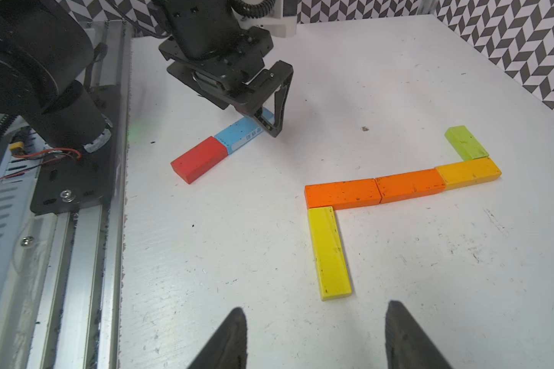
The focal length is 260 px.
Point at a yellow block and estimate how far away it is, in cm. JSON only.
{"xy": [333, 281], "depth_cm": 24.6}
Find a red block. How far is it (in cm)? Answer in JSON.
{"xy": [209, 153], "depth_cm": 32.4}
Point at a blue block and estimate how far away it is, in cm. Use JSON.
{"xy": [244, 129], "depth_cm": 35.6}
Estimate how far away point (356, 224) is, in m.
0.297
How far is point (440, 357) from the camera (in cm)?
6.8
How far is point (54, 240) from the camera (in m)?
0.254
